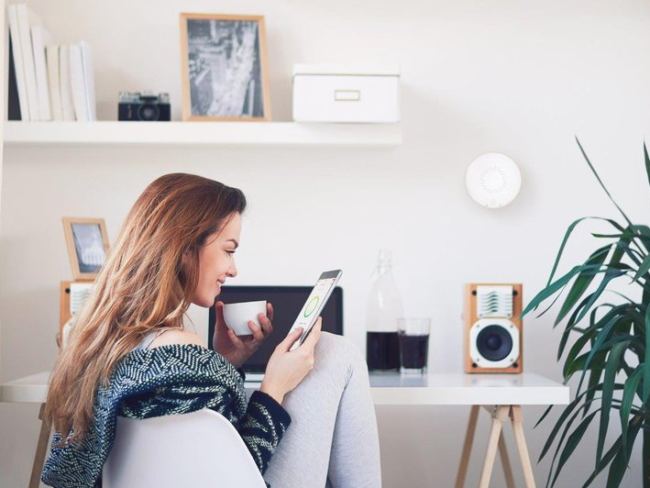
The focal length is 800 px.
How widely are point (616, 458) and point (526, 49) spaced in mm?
1345

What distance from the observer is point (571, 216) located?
2601mm

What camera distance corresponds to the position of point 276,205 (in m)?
2.58

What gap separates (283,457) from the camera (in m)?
1.39

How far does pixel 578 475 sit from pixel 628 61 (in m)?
1.36

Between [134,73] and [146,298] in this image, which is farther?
[134,73]

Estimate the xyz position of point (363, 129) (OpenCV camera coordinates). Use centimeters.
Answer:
(11, -34, 239)

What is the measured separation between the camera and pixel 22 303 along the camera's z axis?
8.32 feet

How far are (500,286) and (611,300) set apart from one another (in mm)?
527

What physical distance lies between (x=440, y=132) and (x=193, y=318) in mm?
989

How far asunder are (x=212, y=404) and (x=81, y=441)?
25 centimetres

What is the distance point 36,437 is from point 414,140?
1514 mm

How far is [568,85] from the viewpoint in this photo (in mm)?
2619

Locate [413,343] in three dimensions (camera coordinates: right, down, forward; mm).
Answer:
(250, 280, 2254)

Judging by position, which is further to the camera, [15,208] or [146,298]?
[15,208]

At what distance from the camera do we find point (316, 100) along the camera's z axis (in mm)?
2321

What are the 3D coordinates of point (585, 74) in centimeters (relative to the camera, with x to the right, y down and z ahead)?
(85, -56, 262)

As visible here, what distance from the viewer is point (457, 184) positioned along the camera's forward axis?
8.50 feet

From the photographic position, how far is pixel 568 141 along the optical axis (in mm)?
2609

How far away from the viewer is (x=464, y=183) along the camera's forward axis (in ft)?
8.51
